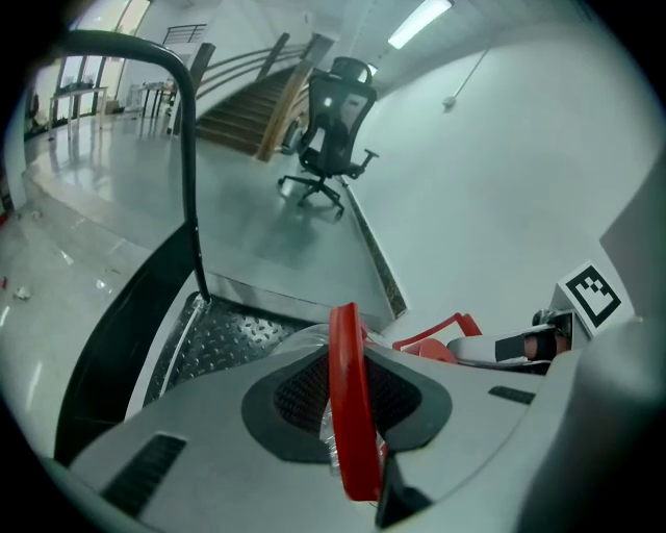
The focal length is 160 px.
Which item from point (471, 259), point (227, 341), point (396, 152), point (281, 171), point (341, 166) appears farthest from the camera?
point (281, 171)

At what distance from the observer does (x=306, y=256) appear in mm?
801

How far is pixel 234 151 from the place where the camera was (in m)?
1.473

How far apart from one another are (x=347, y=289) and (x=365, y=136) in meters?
2.993

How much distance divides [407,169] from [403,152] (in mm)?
285

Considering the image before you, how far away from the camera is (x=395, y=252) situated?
961 mm

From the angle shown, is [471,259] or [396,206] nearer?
[471,259]

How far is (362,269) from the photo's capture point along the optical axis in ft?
3.236

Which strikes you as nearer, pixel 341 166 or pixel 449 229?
pixel 449 229

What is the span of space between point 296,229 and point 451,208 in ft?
2.837

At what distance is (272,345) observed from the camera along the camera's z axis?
0.534 metres

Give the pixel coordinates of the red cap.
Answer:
[433,350]

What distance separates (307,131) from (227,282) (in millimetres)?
1185

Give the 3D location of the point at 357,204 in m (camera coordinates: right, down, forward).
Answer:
(0.211, -0.759, 1.743)

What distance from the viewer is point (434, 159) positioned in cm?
83.4

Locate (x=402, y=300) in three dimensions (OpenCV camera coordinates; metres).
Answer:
(0.326, 0.155, 0.782)

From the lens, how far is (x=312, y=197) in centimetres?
147.1

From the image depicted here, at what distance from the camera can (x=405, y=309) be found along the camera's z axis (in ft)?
2.457

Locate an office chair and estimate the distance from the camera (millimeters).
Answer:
(334,125), 838 millimeters
